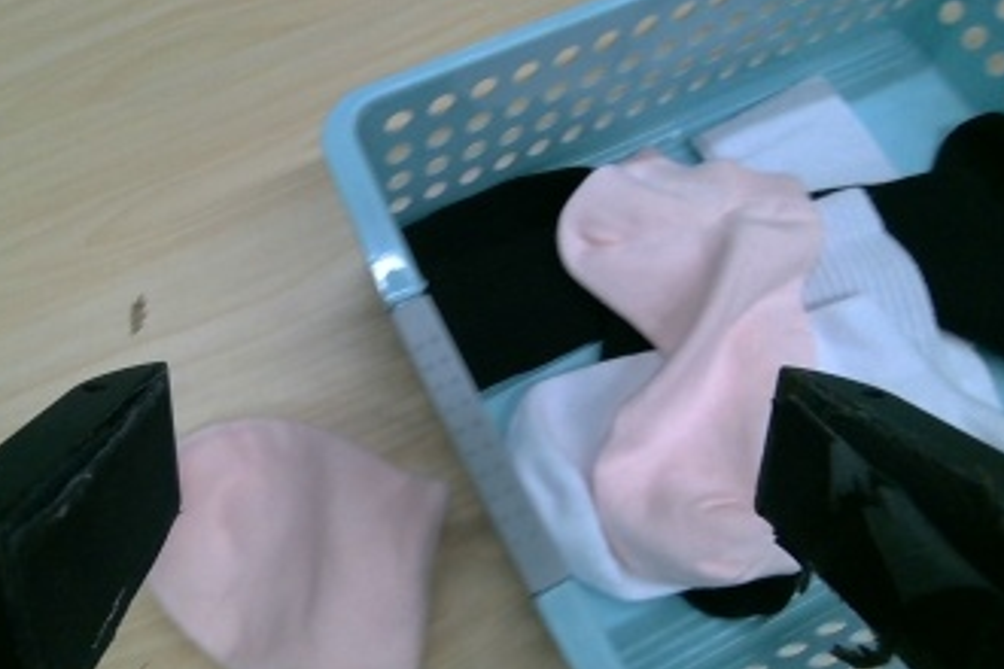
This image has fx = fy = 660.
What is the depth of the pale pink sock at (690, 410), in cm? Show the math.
Real span ≈ 15.2 cm
Opposite edges: (690, 168), (690, 585)
Apparent span = 585 − 168 = 417 px
Depth = focal length × real span / apparent span = 660 × 15.2 / 417 = 24.1 cm
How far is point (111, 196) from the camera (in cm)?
27.5
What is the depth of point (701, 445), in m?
0.221
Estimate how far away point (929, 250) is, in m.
0.240
